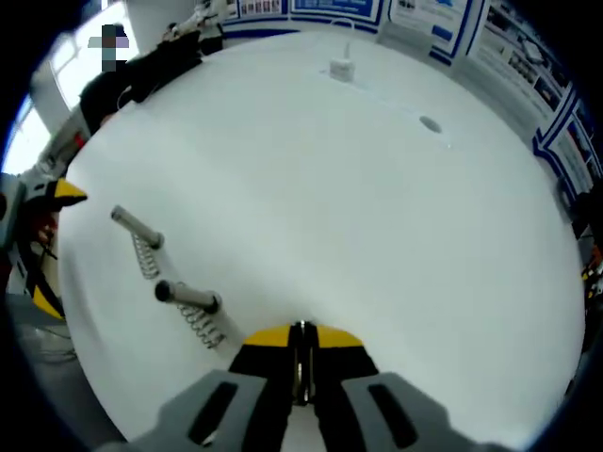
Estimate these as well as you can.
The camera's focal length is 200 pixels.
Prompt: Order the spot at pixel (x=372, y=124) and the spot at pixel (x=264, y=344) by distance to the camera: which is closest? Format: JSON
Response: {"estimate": "spot at pixel (x=264, y=344)"}

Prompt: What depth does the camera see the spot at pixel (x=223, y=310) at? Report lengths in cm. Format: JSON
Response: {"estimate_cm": 12.3}

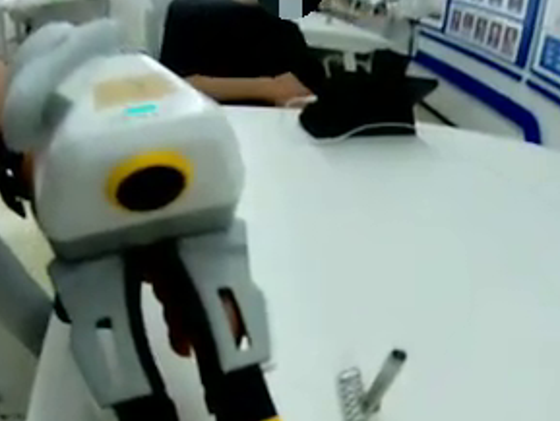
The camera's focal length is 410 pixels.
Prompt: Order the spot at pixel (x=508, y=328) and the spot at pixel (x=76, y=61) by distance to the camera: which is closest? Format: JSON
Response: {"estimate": "spot at pixel (x=76, y=61)"}

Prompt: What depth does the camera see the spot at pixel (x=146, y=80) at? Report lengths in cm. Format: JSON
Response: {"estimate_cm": 12.5}

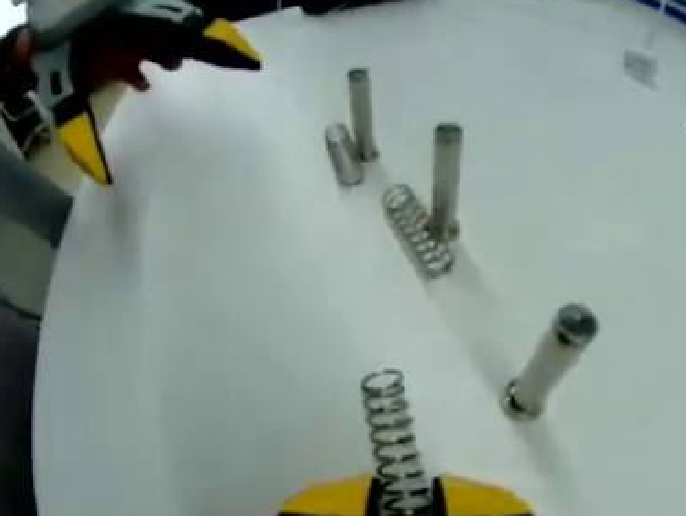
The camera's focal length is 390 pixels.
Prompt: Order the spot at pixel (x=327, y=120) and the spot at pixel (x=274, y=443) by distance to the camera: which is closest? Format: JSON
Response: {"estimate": "spot at pixel (x=274, y=443)"}

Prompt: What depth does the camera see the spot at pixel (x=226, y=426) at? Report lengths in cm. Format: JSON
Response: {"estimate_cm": 13.4}

